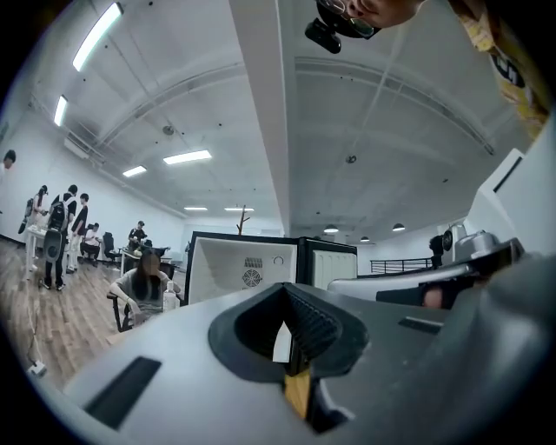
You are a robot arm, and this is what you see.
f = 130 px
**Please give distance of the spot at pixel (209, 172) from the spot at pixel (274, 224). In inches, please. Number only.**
127.0

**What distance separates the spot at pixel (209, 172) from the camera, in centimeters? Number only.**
363.9

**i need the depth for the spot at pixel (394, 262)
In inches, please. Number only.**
200.3

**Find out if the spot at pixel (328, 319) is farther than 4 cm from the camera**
Yes.

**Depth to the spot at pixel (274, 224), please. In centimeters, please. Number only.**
562.8

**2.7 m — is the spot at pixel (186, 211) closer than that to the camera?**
No.

